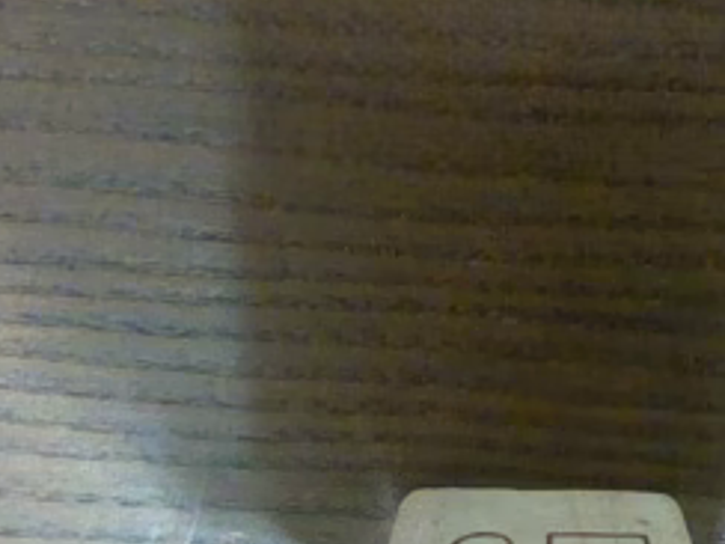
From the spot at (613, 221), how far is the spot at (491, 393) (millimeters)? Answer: 22
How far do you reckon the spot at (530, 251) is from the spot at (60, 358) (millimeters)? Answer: 50
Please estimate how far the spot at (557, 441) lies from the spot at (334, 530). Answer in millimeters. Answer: 26
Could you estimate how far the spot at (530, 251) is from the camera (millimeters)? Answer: 95
